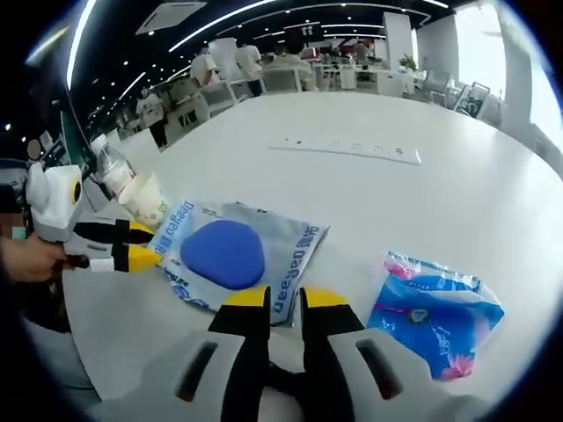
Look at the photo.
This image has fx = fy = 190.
- depth from camera for the spot at pixel (402, 226)
In cm, please. A rough figure will do. Digits only.
= 18
- Range to the spot at pixel (162, 323)? In cm, please. A rough figure will do. Digits only.
= 14
- Depth to the spot at pixel (406, 174), please. In cm, please. A rough figure will do. Digits only.
= 24
